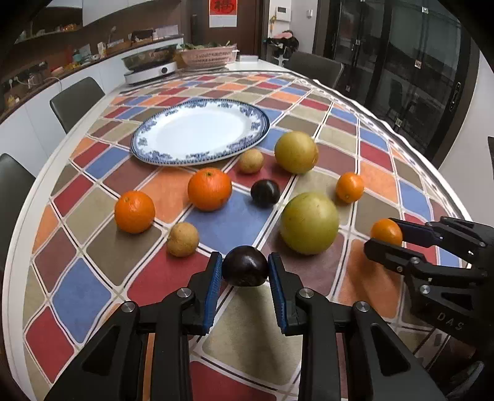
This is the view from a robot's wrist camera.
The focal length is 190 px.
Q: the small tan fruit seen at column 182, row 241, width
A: 23 millimeters.
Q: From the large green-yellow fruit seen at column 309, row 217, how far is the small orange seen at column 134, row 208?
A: 139 millimeters.
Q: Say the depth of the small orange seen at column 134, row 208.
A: 141 millimeters.
